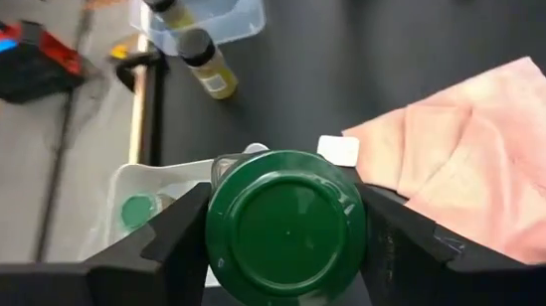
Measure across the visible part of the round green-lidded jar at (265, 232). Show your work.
True span ≈ 4.3 cm
Endpoints: (205, 232), (365, 232)
Span in the image = 365 − 205 = 160 px
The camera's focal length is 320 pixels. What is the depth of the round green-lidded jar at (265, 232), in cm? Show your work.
Depth = focal length × true span / span in the image = 320 × 4.3 / 160 = 8.6 cm
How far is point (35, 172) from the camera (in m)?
1.678
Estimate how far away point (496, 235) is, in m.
0.297
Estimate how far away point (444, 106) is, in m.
0.370
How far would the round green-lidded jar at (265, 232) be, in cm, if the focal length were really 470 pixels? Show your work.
Depth = focal length × true span / span in the image = 470 × 4.3 / 160 = 12.6 cm
